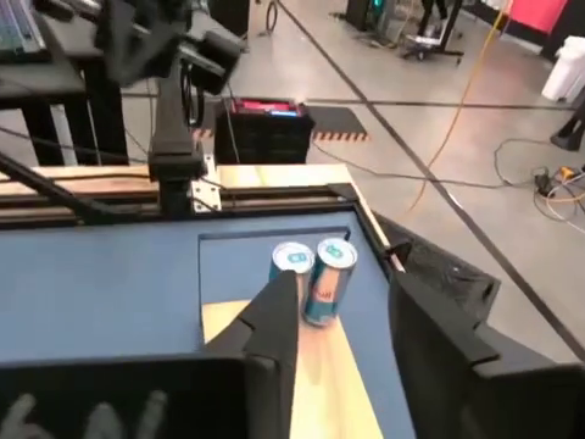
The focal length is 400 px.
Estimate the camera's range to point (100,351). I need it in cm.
55.0 cm
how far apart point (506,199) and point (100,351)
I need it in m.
2.720 m
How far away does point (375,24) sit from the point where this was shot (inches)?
199.1 in
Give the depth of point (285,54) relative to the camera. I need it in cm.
407.3 cm
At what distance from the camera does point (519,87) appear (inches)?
175.1 in
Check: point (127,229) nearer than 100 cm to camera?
Yes
